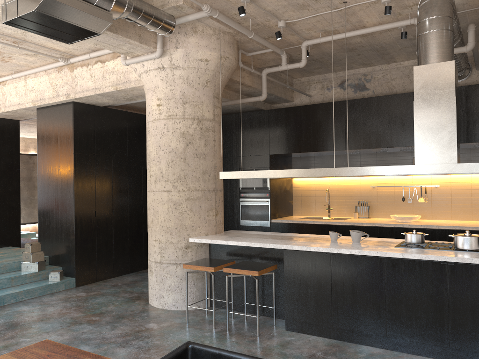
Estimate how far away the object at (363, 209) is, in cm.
774.9
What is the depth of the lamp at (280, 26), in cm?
552.5
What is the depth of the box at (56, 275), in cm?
659.6
